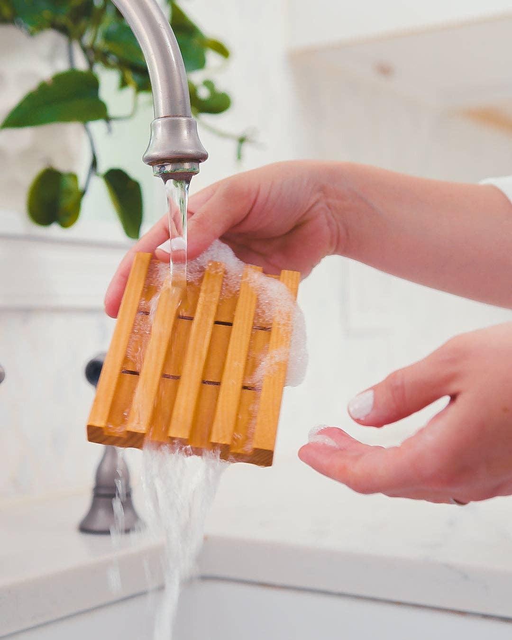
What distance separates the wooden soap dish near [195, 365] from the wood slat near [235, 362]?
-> 0.8 in.
